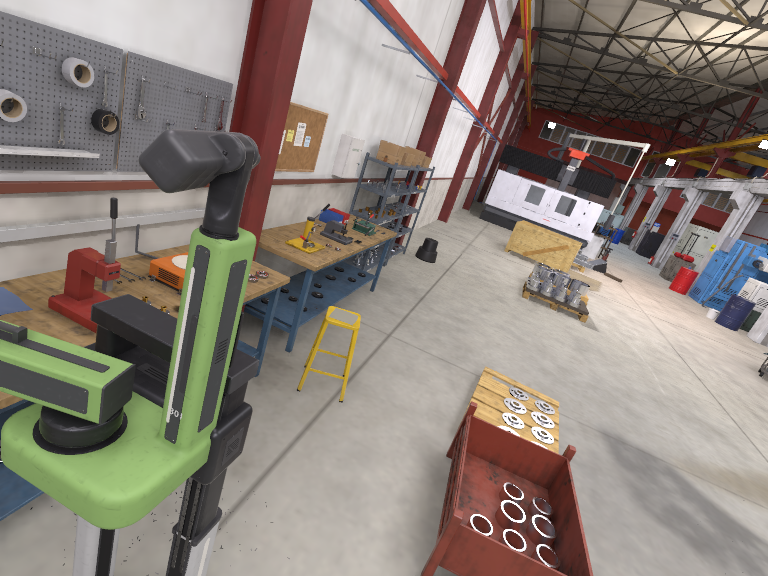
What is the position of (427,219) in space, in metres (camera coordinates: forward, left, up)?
(11.612, -1.196, 1.883)

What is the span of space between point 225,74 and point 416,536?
3156 mm

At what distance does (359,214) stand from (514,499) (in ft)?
13.29

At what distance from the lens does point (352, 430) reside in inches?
123.32

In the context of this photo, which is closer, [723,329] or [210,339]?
[210,339]

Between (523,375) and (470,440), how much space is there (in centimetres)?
207.0

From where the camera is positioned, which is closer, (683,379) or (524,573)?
(524,573)

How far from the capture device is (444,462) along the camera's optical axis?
123.21 inches

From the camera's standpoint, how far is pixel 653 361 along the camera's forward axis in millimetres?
6932

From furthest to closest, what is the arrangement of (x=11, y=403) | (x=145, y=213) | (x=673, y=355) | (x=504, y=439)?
(x=673, y=355) > (x=504, y=439) > (x=145, y=213) > (x=11, y=403)

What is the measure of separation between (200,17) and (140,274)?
5.050 feet

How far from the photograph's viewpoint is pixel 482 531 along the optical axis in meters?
2.50

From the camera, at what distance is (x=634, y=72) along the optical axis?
1957.0cm

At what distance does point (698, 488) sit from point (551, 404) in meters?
1.44

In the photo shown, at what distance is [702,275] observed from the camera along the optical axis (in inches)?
582.94

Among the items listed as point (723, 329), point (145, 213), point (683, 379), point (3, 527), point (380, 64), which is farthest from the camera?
point (723, 329)

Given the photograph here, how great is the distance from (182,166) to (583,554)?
2619 mm

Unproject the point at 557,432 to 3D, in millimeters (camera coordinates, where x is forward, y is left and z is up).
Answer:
(3739, -1536, -1279)

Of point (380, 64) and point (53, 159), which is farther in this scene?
point (380, 64)

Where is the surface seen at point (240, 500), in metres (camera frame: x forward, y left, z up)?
(2.330, 0.792, -1.172)

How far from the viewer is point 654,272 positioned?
61.056 ft

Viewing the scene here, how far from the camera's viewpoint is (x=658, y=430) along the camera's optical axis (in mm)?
4708

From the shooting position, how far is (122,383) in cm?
85.1
